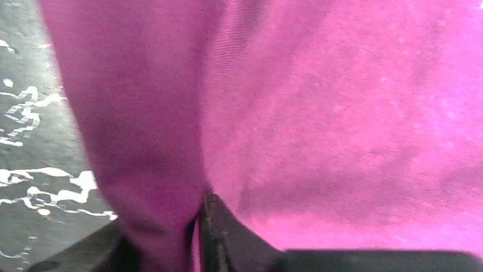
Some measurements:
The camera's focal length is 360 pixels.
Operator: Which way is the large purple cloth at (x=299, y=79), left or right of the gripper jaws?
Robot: Looks like right.
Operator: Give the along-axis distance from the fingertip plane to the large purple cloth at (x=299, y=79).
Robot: Around 3.9 cm to go.
